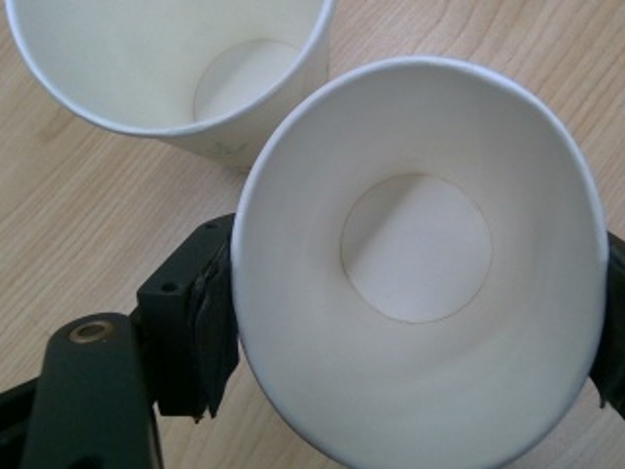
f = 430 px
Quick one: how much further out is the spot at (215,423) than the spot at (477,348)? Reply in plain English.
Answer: The depth of the spot at (215,423) exceeds that of the spot at (477,348) by 63 mm.
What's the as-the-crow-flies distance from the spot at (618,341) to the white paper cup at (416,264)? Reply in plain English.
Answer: The distance from the spot at (618,341) to the white paper cup at (416,264) is 72 mm.
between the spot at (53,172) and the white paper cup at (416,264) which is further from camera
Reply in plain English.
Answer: When the spot at (53,172) and the white paper cup at (416,264) are compared by camera distance, the farther is the spot at (53,172).
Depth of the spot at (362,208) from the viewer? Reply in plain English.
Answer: The spot at (362,208) appears at a camera distance of 146 mm.
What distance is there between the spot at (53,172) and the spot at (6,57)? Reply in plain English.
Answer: The straight-line distance between the spot at (53,172) and the spot at (6,57) is 55 mm.
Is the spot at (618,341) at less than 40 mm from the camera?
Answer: No
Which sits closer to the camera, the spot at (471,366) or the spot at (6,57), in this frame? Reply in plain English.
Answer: Between the spot at (471,366) and the spot at (6,57), the one that comes first in depth is the spot at (471,366).
